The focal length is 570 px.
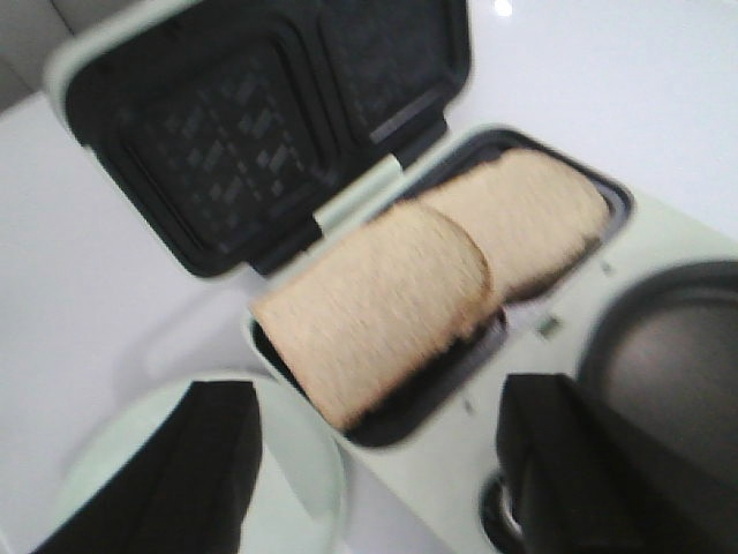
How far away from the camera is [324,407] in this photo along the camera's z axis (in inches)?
12.39

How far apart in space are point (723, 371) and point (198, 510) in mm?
323

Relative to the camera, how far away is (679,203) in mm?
436

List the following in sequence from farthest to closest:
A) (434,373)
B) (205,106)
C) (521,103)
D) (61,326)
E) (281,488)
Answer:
(521,103), (61,326), (281,488), (434,373), (205,106)

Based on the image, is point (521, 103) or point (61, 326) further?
point (521, 103)

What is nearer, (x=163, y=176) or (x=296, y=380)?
(x=163, y=176)

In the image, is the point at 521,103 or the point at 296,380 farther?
the point at 521,103

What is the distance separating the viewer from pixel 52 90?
246 mm

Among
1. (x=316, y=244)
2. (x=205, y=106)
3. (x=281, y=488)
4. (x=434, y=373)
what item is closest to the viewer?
(x=205, y=106)

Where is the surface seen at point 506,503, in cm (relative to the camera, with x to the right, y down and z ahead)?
(7.2, 12.2, 29.1)

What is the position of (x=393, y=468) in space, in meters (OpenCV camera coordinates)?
(0.015, 0.111, 0.309)

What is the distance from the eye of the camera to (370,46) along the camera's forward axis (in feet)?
1.18

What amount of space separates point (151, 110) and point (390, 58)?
164mm

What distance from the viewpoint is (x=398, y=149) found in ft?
1.36

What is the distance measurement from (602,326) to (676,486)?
26.1 centimetres

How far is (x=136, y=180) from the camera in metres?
0.29

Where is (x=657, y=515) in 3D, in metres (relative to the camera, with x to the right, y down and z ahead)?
(0.036, 0.031, 0.071)

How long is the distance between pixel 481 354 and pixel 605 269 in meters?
0.10

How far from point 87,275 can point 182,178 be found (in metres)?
0.23

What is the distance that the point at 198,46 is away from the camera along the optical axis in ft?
0.93

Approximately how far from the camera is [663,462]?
3.05 inches

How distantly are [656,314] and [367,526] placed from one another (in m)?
0.21

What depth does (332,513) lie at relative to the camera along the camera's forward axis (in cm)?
34.8
